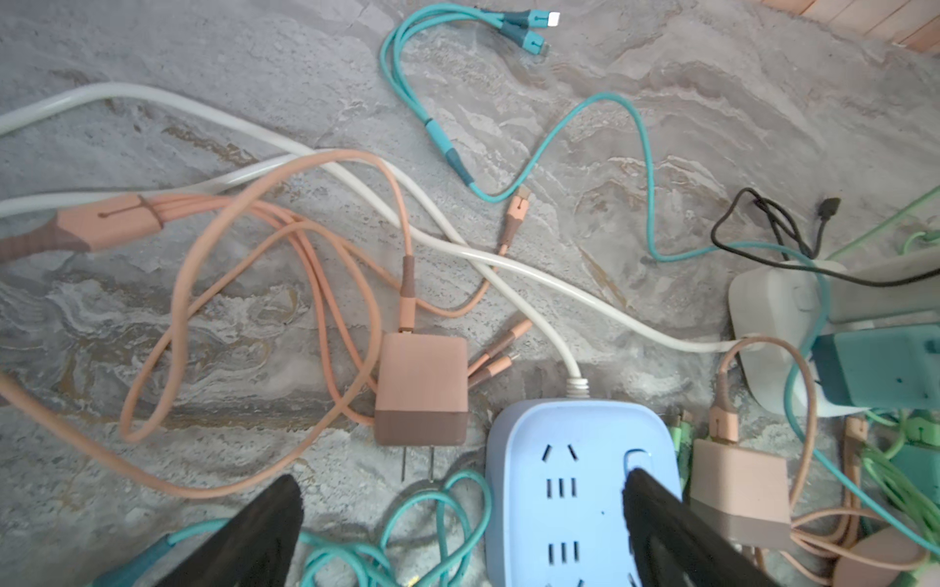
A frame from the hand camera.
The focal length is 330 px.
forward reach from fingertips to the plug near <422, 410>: 5cm.
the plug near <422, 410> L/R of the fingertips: Left.
